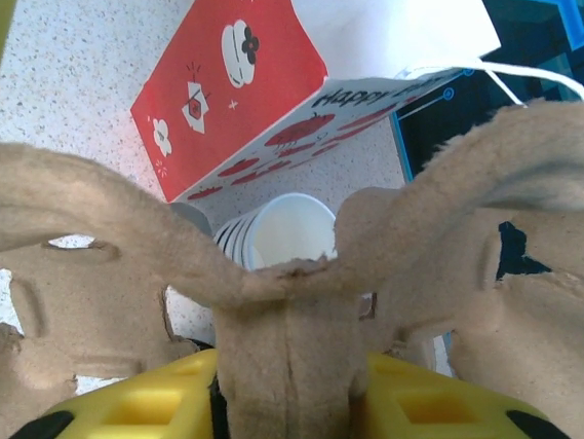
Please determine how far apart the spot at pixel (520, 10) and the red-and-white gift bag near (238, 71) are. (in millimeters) 454 millimeters or so.
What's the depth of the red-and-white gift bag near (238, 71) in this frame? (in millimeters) Approximately 264 millimeters.
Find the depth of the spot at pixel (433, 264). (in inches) The camera is 4 inches from the spot at pixel (433, 264).
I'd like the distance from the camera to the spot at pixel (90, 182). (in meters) Depth: 0.05 meters.
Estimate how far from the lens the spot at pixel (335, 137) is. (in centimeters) Close to 39 centimeters.
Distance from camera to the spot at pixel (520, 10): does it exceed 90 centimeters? no
